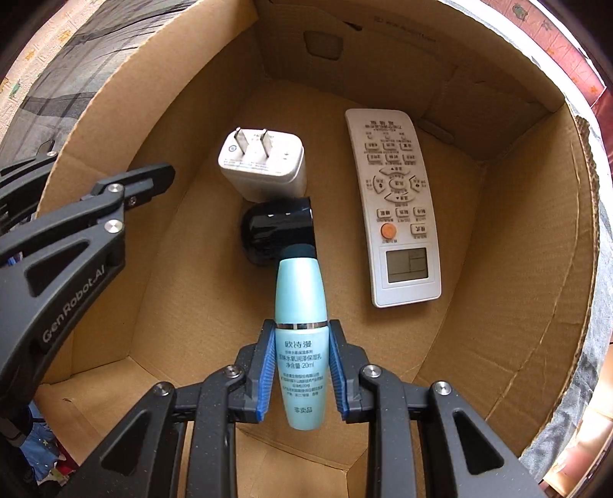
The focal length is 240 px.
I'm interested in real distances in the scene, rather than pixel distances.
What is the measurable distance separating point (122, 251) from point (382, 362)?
158 millimetres

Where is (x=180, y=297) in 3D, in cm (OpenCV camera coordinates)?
(-8.8, 2.3, 15.4)

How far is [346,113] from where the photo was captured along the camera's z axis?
5.22 inches

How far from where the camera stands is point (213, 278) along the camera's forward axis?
0.153 metres

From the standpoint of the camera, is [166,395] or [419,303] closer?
[166,395]

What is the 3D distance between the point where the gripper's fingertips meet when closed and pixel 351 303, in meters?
0.037

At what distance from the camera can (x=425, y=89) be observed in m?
0.112

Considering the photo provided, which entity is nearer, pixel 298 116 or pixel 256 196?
pixel 256 196

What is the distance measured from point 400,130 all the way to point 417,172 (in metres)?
0.032

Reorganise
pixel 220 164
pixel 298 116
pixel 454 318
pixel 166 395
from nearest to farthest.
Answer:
pixel 166 395, pixel 220 164, pixel 454 318, pixel 298 116

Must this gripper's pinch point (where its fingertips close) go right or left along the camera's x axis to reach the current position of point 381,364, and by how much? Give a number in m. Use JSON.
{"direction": "right", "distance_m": 0.052}

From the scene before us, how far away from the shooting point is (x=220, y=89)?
0.121 meters

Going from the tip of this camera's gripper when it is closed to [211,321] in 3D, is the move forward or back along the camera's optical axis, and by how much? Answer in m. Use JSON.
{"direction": "forward", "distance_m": 0.023}

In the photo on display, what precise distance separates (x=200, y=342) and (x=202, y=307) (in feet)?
0.086

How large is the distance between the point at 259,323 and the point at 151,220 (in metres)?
0.102

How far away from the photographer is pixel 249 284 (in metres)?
0.152

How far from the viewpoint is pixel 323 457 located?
0.460ft

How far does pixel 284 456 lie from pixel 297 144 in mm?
207

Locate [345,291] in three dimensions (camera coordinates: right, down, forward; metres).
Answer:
(0.027, 0.016, 0.147)

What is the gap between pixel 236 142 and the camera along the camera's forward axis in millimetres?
106

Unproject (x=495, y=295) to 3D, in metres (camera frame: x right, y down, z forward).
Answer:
(0.106, 0.017, 0.097)

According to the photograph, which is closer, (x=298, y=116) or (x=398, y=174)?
(x=398, y=174)

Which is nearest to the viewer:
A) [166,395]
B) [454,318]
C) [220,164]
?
[166,395]

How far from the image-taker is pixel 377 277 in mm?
133

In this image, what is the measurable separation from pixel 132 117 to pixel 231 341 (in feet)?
0.485

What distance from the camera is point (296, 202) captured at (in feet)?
0.390

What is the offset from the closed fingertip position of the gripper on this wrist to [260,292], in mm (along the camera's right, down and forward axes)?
(-28, -19, 22)
